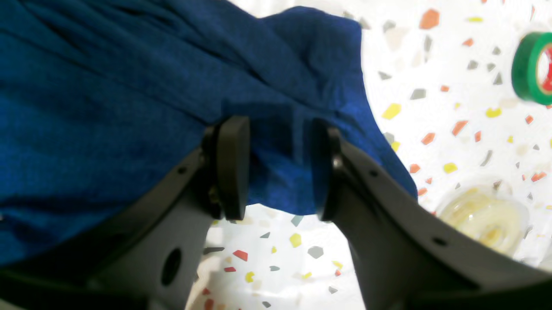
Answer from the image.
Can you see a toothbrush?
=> No.
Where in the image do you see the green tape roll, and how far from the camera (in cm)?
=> (532, 69), 15.9 cm
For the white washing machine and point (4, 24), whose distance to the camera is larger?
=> Not found.
